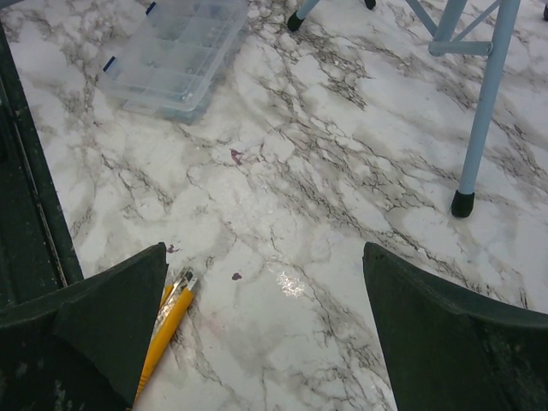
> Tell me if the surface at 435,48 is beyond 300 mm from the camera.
Yes.
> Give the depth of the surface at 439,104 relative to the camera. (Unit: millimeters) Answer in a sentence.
Measured from the camera, the surface at 439,104 is 415 mm away.
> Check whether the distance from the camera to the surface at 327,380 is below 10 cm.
No.
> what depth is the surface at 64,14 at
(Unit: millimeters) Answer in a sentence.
The distance from the camera to the surface at 64,14 is 565 mm.
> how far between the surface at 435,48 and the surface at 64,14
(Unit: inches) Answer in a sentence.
The distance of the surface at 435,48 from the surface at 64,14 is about 23.3 in.
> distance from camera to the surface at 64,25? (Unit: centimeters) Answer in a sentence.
In camera coordinates, the surface at 64,25 has a depth of 55.2 cm.
